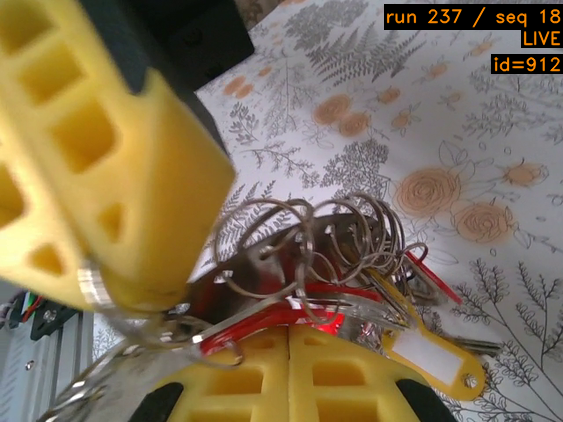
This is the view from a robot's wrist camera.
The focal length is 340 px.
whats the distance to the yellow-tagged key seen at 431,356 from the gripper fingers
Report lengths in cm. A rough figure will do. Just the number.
11

